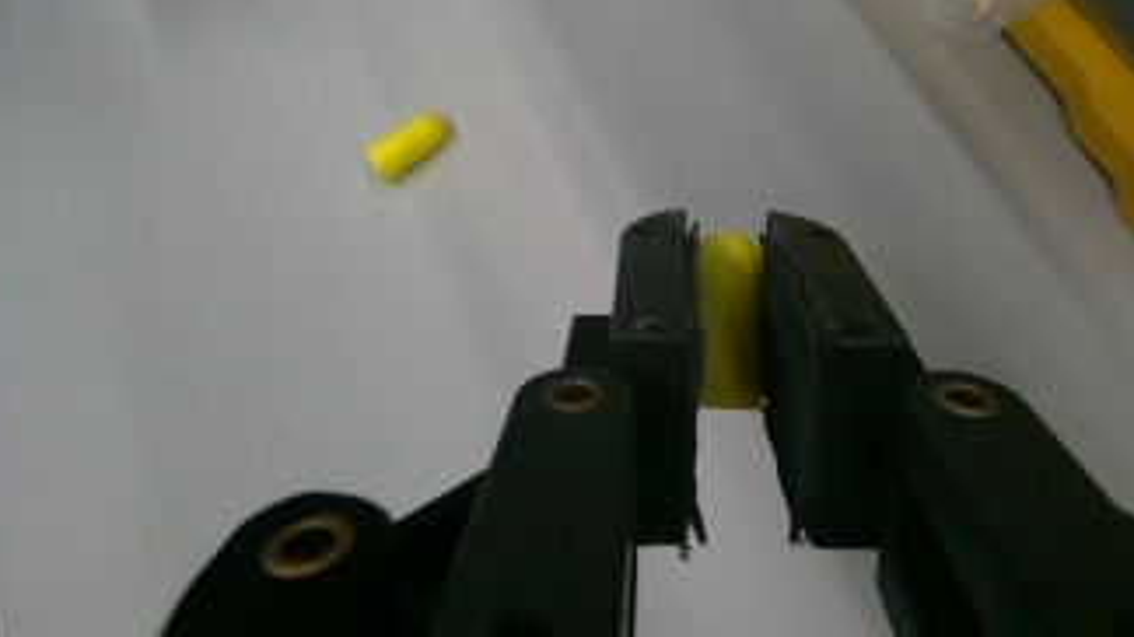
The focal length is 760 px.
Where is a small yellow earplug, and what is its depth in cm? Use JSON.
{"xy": [722, 320], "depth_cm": 9.0}
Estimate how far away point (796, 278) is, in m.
0.081
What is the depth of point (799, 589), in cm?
18.2
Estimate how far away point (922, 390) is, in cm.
6.7
